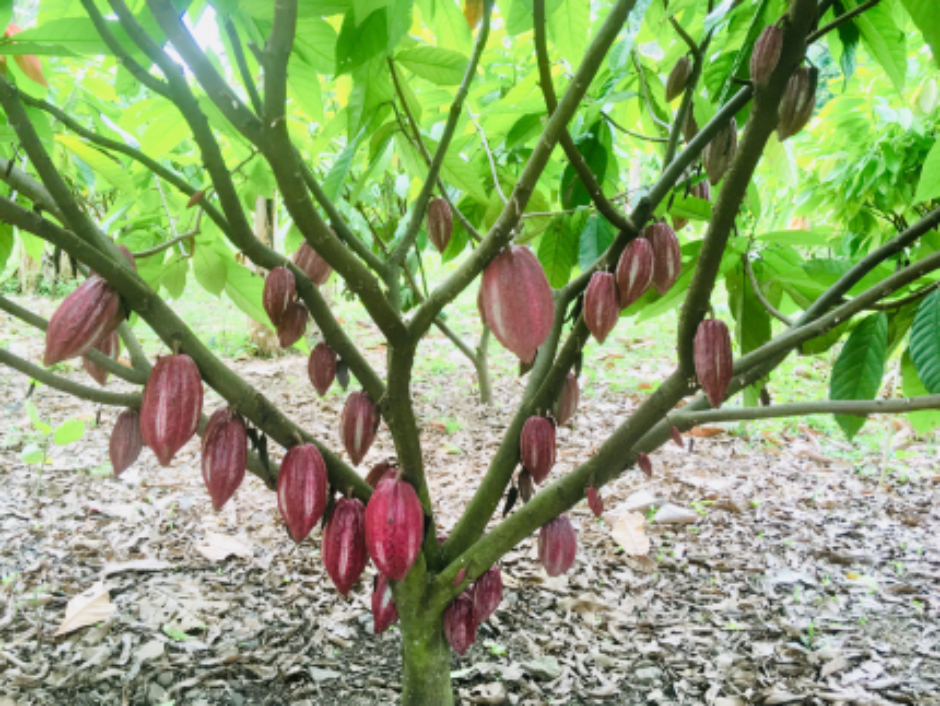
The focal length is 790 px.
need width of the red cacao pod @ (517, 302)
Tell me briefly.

Width-wise, the red cacao pod @ (517, 302) comes in at 0.4 ft.

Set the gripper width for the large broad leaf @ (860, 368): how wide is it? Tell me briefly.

To fit around the large broad leaf @ (860, 368), the fingers should spread 0.3 ft.

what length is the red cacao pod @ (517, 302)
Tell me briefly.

Measured end to end, the red cacao pod @ (517, 302) is approximately 0.6 ft.

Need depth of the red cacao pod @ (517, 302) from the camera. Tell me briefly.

Along the camera's viewing axis, the red cacao pod @ (517, 302) is 4.0 ft out.

